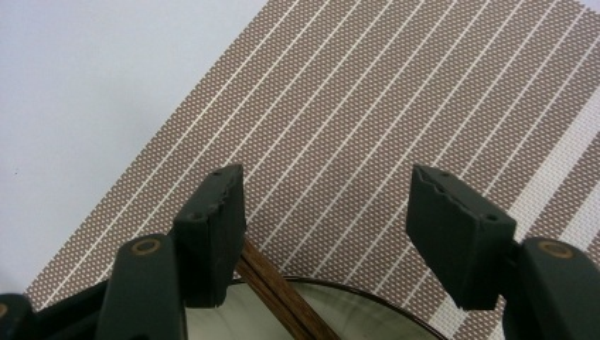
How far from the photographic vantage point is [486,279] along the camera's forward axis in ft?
0.22

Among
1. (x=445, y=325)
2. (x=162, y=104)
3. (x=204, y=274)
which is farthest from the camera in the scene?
(x=162, y=104)

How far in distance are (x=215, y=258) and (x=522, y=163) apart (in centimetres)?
14.0

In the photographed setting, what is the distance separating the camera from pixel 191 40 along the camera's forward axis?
157 mm

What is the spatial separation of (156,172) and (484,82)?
16.3cm

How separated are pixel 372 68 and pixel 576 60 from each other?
9.5 centimetres

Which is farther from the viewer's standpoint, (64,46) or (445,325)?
(64,46)

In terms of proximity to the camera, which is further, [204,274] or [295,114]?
[295,114]

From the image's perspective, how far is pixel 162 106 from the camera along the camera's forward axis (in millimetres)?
153

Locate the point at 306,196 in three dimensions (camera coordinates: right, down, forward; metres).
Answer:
(0.004, 0.012, 0.142)

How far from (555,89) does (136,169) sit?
20.2 cm

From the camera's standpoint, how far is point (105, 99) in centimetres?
15.6

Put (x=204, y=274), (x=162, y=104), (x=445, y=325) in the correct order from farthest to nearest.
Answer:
1. (x=162, y=104)
2. (x=445, y=325)
3. (x=204, y=274)

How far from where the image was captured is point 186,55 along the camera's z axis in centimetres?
15.6

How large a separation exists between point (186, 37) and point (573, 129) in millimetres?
191

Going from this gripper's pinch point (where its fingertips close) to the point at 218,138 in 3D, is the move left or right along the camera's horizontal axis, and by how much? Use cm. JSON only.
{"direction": "left", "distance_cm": 4.8}

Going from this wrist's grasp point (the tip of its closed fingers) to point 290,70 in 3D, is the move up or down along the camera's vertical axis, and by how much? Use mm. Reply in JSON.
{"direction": "up", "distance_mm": 57}

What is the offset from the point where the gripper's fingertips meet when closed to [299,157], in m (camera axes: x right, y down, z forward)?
(-0.009, -0.014, 0.033)

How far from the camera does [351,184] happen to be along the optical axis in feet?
0.47

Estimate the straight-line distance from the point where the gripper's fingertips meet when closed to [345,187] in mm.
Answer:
32

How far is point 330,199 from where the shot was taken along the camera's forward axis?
5.58 inches

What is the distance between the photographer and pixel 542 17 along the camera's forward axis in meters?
0.15

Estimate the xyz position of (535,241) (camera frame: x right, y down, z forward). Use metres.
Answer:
(0.050, 0.015, 0.065)

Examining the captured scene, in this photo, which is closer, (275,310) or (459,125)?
(275,310)

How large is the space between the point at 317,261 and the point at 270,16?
123 millimetres

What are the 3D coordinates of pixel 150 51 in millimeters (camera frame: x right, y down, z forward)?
(-76, -61, 158)

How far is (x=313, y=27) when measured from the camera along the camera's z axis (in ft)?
0.50
